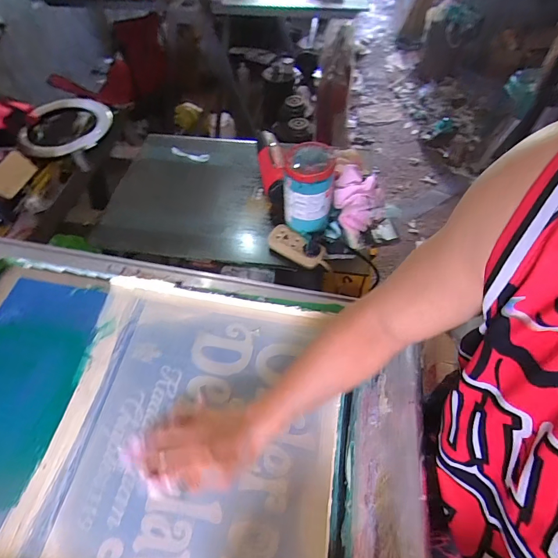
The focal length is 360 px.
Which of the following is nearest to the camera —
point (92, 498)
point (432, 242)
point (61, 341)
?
point (432, 242)

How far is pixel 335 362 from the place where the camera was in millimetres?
446

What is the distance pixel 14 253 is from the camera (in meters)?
0.670

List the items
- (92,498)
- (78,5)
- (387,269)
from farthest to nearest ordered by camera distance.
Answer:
(78,5) > (387,269) > (92,498)

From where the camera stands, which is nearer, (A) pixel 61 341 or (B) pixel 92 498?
(B) pixel 92 498

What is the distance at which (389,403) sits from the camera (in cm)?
51.4

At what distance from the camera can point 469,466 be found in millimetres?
380

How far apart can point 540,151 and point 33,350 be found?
0.715 meters

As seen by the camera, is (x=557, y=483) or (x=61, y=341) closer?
(x=557, y=483)

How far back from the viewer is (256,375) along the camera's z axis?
23.12 inches

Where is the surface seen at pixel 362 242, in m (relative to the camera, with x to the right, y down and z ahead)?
(0.172, -0.076, 0.751)

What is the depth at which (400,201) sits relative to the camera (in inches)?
85.68

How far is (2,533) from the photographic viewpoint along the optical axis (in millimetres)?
453

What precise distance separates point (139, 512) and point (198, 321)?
0.283 metres

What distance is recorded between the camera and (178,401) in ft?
1.832

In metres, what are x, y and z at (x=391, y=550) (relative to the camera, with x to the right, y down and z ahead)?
(0.129, 0.312, 0.418)

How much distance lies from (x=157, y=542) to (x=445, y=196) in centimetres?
229.0

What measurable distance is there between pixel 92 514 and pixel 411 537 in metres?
0.398

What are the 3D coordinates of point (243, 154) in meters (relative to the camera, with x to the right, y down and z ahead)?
(-0.094, -0.328, 0.961)

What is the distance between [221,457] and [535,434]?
0.354 metres

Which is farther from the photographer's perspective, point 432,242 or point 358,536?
point 358,536

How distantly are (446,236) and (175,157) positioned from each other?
32.08 inches

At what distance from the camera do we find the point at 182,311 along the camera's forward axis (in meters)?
0.644
